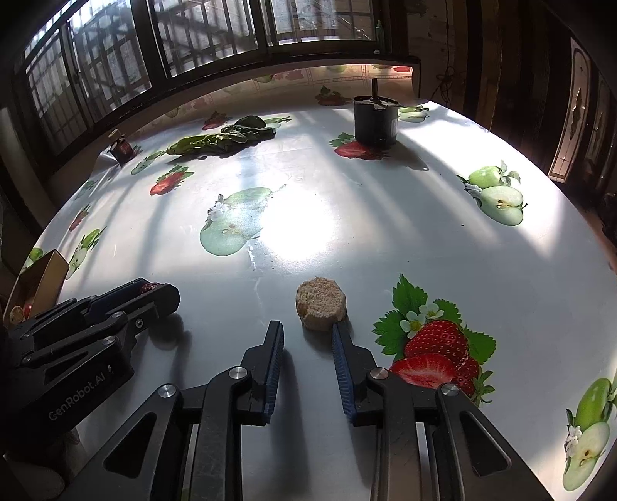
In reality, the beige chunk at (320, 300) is 1 inch wide.
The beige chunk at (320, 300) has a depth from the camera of 5 inches.
